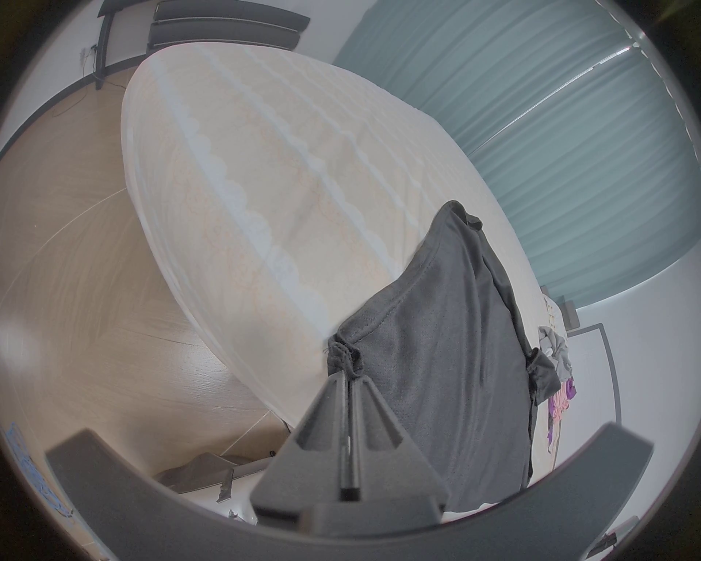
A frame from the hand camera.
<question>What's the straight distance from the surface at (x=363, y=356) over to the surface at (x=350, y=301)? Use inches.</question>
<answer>1.4</answer>
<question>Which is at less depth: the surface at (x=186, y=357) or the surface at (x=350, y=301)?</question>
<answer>surface at (x=350, y=301)</answer>
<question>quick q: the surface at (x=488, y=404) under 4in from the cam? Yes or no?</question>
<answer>No.</answer>
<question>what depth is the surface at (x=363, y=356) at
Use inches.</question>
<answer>4.1</answer>
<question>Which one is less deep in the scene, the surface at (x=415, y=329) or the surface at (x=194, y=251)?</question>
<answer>surface at (x=194, y=251)</answer>
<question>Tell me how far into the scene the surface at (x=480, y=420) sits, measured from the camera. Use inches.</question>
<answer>5.6</answer>
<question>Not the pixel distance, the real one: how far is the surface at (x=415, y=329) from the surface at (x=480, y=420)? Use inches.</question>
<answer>5.5</answer>
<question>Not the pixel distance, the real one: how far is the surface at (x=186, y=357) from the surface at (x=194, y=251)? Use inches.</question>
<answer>16.8</answer>
